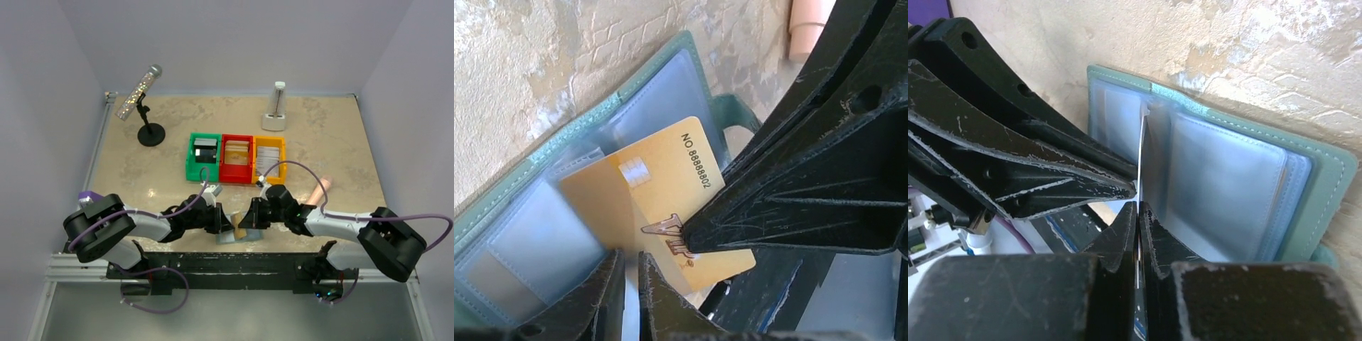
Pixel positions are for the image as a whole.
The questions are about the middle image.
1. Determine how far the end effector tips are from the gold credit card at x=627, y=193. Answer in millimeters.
31
